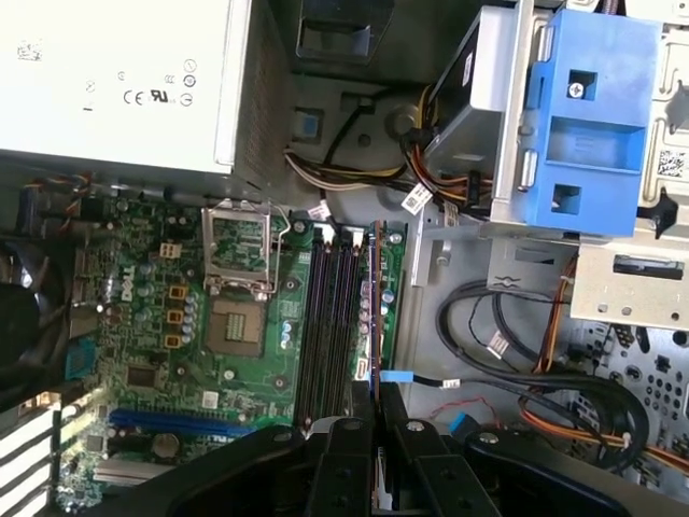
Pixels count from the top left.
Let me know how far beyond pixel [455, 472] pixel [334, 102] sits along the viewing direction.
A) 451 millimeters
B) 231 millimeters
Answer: B
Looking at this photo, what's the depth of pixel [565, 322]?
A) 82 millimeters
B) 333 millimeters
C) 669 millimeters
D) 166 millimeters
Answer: B
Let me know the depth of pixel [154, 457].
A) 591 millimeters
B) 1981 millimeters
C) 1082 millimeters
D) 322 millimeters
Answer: D
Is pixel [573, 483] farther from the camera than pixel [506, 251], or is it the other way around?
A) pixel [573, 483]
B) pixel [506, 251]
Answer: B
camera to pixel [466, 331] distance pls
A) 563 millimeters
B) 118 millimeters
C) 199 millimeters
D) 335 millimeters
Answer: D
